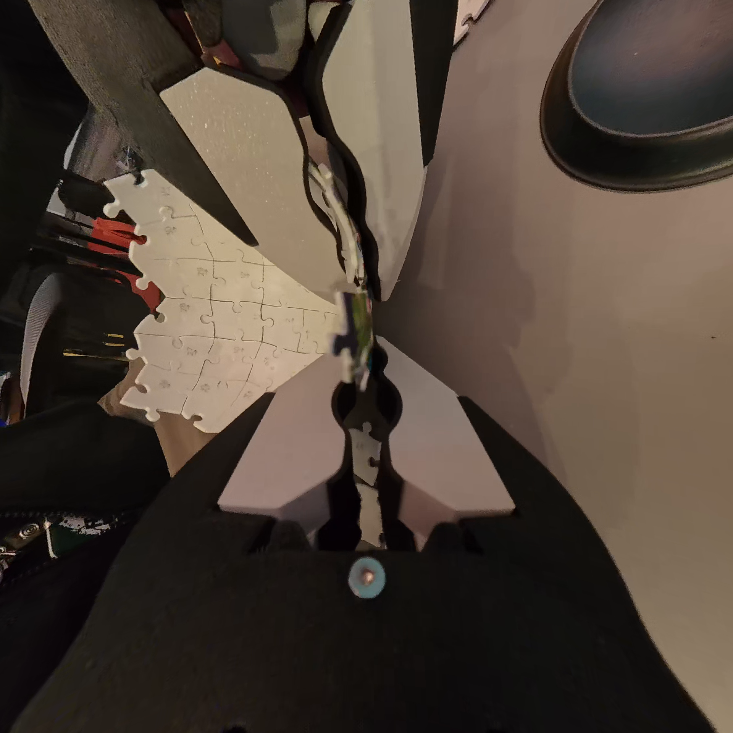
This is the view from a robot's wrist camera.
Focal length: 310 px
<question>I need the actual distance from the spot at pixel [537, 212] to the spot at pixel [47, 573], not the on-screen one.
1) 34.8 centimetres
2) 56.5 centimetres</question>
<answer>1)</answer>
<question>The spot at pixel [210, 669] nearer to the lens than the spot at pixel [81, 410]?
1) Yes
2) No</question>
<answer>1)</answer>
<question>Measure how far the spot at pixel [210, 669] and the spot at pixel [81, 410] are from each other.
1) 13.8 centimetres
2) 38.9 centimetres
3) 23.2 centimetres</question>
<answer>2)</answer>
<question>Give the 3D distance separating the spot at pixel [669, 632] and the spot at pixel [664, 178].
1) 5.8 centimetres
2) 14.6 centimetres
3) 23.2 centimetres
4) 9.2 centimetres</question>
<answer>2)</answer>
